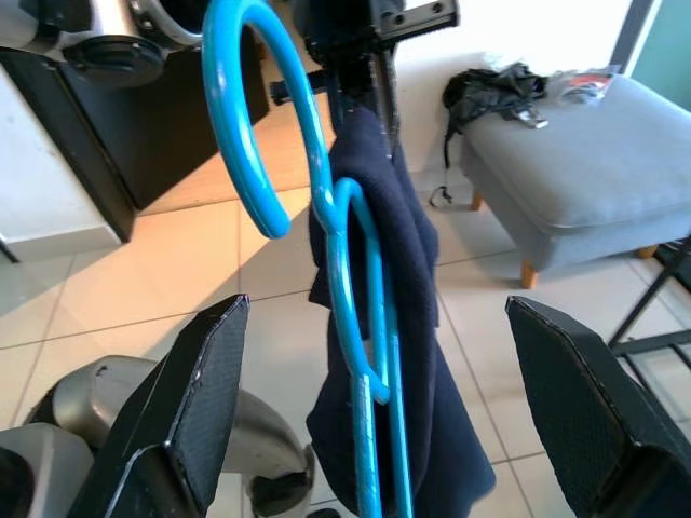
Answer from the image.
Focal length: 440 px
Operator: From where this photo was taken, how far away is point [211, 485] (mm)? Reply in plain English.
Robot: From the viewpoint of this photo, point [211, 485] is 81 mm away.
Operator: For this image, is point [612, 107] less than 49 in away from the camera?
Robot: Yes
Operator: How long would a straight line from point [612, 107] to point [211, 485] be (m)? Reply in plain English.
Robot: In the real scene, point [612, 107] and point [211, 485] are separated by 1.143 m, point to point.
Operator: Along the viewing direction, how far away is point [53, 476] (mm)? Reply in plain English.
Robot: The distance from the camera to point [53, 476] is 273 mm.
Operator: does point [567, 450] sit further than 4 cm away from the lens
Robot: Yes
